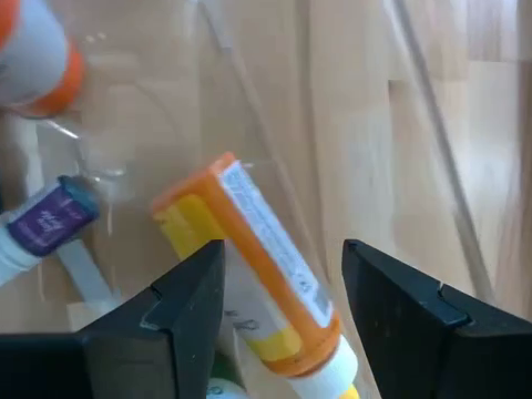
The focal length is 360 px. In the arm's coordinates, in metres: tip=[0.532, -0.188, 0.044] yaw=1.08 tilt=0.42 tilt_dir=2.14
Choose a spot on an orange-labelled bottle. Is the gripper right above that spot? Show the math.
Orange-labelled bottle: at (258, 276)
Where the gripper would land: (282, 255)
Offset right in the image ≈ -0.008 m
Offset up in the image ≈ -0.006 m
Image right, in the arm's axes = (cos(yaw), sin(yaw)) = (cos(1.08), sin(1.08)) = (0.471, 0.882)
Image up, in the arm's axes = (-sin(yaw), cos(yaw)) = (-0.882, 0.471)
Move = offset right · image right + offset up · image up = -0.008 · (0.471, 0.882) + (-0.006) · (-0.882, 0.471) = (0.002, -0.010) m
Goal = tip + move = (0.532, -0.188) + (0.002, -0.010) = (0.534, -0.198) m
Length of the move = √(0.002² + (-0.010)²) = 0.010 m
Lined up (within 0.02 m)? 0.010 < 0.02, so yes
